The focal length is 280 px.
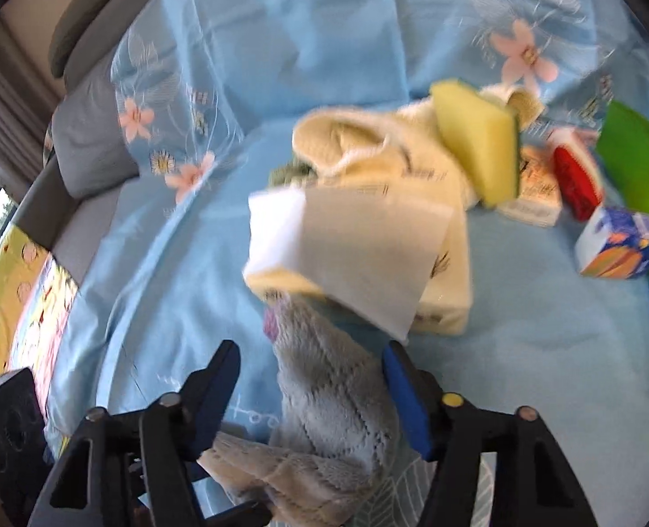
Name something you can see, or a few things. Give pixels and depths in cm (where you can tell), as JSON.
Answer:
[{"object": "cream cloth", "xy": [349, 144]}, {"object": "yellow sponge", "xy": [474, 140], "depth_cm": 13.6}, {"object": "small blue carton", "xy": [622, 247]}, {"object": "white sheet", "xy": [358, 256], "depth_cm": 11.1}, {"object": "yellow tissue pack", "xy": [443, 296], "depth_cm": 10.9}, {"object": "green bag", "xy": [636, 162]}]

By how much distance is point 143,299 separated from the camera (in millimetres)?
247

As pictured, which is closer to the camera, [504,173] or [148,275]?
[504,173]

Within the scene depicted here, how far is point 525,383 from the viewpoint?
111 millimetres

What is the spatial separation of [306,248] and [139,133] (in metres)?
0.480

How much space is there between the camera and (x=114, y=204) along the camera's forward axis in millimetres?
451

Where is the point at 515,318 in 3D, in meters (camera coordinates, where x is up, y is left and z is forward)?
(-0.031, -0.113, 0.133)

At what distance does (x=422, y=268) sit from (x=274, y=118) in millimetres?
349

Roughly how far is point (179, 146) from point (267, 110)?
7.37 inches

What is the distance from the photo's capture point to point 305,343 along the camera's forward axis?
0.118m

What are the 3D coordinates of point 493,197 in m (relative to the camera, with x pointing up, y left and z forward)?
(0.044, -0.110, 0.152)

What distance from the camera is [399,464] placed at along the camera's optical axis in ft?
0.368

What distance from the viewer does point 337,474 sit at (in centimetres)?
8.8

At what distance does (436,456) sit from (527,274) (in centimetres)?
13.8

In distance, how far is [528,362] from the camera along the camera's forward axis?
0.116 m

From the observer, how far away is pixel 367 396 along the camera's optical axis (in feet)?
0.343

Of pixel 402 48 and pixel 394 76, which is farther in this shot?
pixel 394 76

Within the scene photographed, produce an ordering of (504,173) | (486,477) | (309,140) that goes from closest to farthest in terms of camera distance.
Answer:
(486,477) → (504,173) → (309,140)
